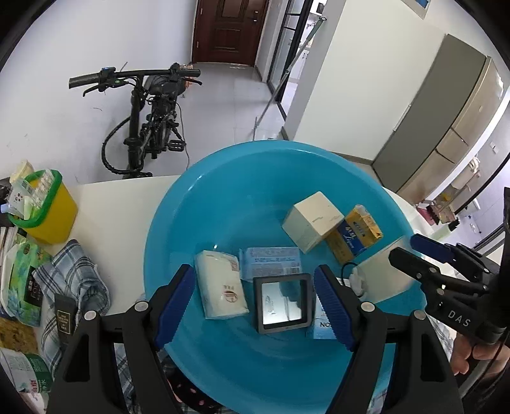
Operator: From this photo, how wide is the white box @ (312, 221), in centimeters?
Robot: 7.9 cm
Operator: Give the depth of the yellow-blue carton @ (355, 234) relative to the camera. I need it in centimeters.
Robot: 24.4 cm
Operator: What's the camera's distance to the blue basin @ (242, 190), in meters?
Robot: 0.262 m
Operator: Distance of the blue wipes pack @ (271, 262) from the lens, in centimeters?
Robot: 23.8 cm
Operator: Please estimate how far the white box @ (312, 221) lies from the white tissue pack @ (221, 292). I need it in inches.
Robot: 5.6 in
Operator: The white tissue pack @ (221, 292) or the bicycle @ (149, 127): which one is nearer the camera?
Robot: the white tissue pack
